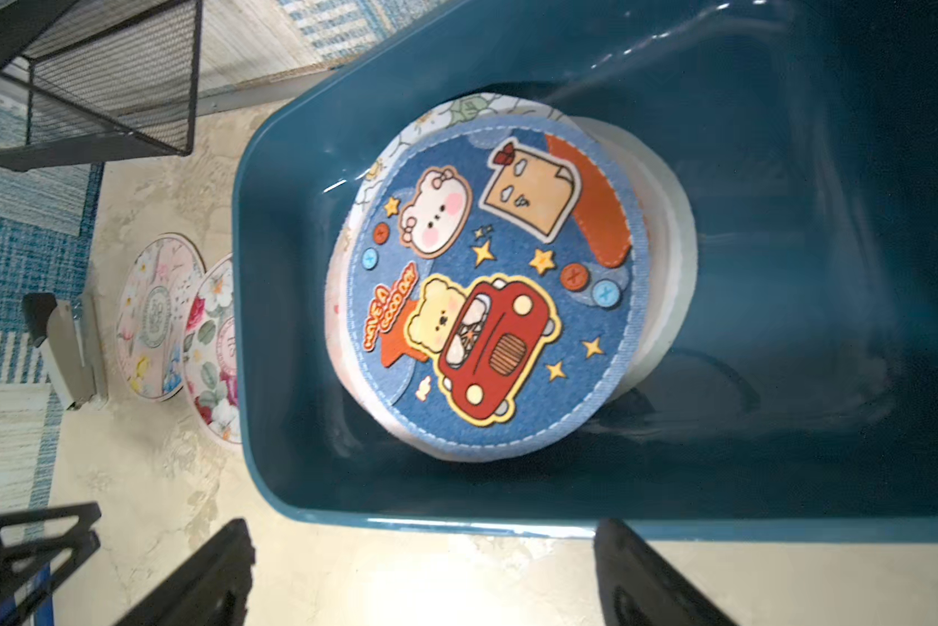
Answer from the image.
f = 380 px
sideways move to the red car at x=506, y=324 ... right: 44 millimeters
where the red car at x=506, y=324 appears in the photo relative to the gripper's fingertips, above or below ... above
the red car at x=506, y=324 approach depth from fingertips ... 126 millimeters
